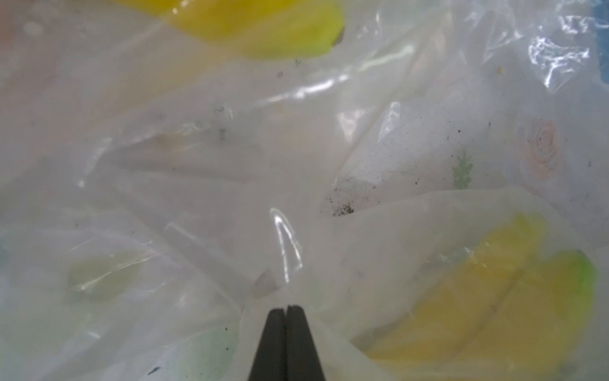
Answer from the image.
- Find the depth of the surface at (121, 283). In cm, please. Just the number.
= 13.4
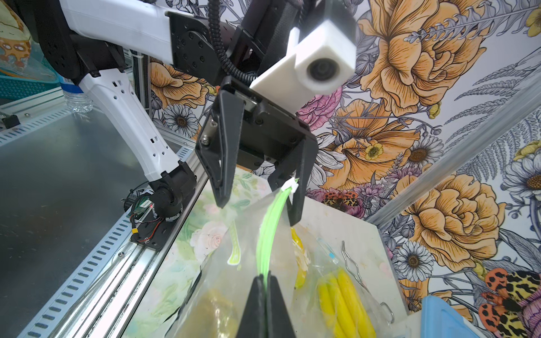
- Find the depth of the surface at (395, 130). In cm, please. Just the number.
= 59.0
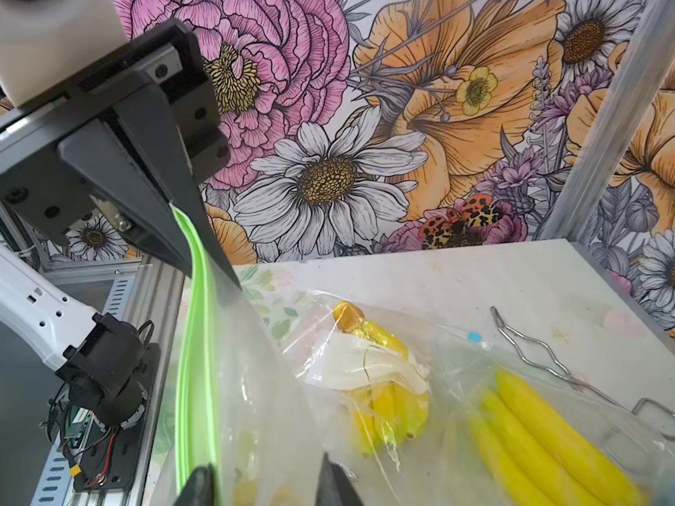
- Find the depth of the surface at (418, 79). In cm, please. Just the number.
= 59.2
